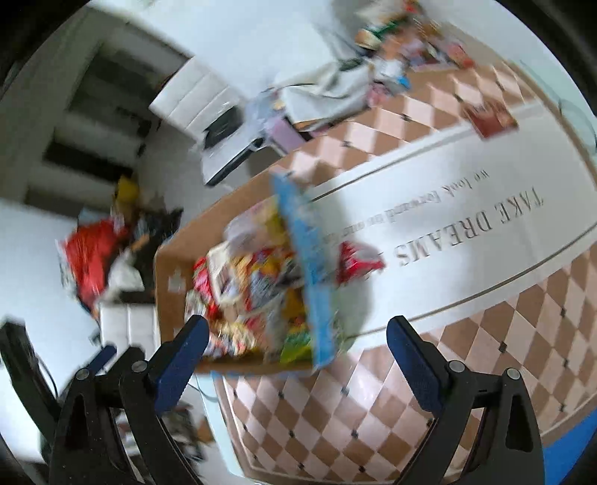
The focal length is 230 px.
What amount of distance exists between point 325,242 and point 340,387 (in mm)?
217

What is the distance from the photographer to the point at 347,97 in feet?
2.387

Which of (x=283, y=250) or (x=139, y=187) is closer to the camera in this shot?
(x=283, y=250)

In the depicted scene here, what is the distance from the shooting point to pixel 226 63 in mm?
705

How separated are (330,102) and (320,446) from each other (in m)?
1.013

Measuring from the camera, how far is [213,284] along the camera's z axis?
40.8 cm

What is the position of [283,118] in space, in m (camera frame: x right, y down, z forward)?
(-0.051, -0.520, 0.770)

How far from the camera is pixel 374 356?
277 millimetres

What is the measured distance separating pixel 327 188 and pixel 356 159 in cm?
6.8

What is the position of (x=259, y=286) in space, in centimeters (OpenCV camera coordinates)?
(-5.5, 4.7, 33.9)

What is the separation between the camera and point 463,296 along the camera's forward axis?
23.0 cm

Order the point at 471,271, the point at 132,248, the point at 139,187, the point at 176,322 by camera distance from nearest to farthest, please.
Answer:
1. the point at 471,271
2. the point at 176,322
3. the point at 132,248
4. the point at 139,187

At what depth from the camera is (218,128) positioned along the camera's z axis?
1020 mm

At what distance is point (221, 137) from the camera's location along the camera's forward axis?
1.021 m

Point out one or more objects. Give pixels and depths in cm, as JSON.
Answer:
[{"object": "blue packet", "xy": [312, 283], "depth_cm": 23.5}, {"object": "red packet", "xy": [358, 260], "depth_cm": 27.3}]

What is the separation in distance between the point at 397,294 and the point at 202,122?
129.5 cm

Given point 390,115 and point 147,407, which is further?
point 390,115

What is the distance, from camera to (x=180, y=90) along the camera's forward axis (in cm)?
86.1
